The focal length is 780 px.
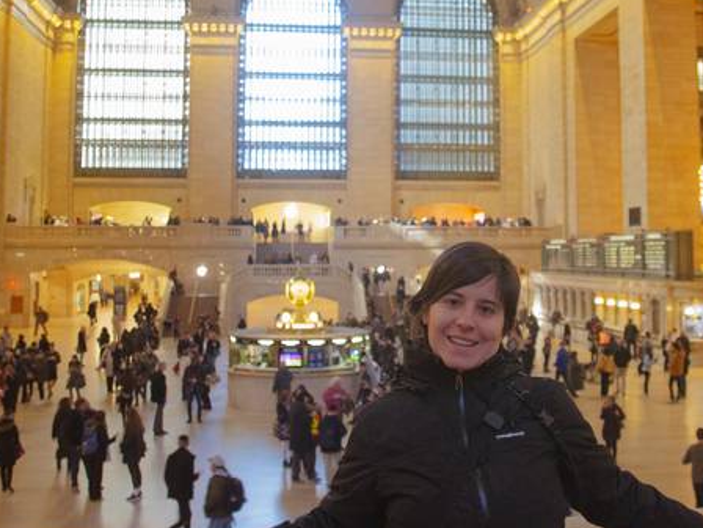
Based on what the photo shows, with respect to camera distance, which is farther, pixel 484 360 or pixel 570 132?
pixel 570 132

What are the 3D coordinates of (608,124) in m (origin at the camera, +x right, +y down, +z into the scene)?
(10.64, -5.77, 31.38)

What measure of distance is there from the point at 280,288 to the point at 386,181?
1411cm

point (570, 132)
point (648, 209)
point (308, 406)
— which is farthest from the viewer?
point (570, 132)

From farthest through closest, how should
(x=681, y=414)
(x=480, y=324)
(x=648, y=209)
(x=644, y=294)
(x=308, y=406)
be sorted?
1. (x=648, y=209)
2. (x=644, y=294)
3. (x=681, y=414)
4. (x=308, y=406)
5. (x=480, y=324)

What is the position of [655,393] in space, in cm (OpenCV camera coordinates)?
(599, 256, 1492)

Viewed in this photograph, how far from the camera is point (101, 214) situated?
41499 millimetres

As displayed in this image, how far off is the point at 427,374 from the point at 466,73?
4061 cm

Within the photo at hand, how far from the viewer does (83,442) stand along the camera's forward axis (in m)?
9.24

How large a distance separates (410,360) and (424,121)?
131ft

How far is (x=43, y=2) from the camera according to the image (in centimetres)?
3478

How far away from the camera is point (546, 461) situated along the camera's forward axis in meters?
1.55

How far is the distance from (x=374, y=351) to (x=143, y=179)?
2546 cm

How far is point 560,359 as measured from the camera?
14.6 metres

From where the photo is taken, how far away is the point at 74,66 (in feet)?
129

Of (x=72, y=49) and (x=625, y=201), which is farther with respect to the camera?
(x=72, y=49)

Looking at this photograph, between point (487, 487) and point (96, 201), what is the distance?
40.5m

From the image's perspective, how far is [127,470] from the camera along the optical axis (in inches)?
409

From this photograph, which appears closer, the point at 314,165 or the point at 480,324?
the point at 480,324

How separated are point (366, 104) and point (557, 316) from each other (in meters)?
19.1

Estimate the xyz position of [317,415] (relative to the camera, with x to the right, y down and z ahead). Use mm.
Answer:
(-423, 1971, 10306)

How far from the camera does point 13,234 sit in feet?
105

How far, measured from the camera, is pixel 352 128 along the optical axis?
3966cm
